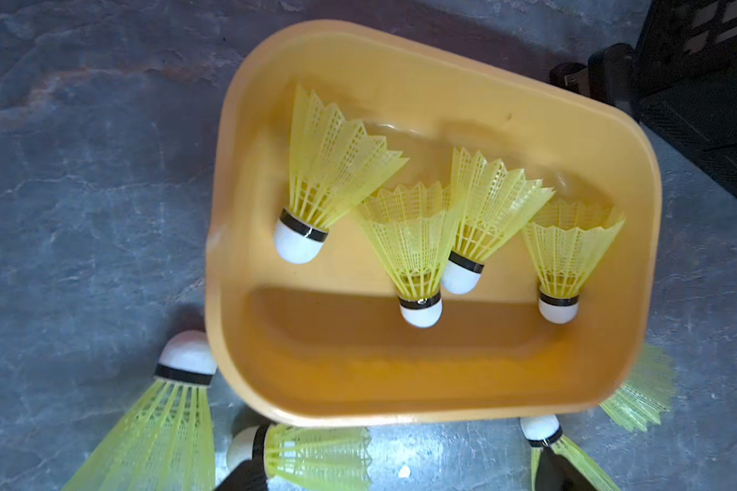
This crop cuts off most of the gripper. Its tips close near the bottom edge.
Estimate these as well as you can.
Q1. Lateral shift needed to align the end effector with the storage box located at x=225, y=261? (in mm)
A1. 71 mm to the left

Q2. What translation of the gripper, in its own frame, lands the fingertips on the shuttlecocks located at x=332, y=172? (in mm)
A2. 33 mm to the left, then 48 mm up, then 112 mm forward

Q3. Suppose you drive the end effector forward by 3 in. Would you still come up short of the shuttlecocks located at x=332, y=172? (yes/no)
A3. yes

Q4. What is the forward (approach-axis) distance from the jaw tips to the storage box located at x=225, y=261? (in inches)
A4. 2.8 in

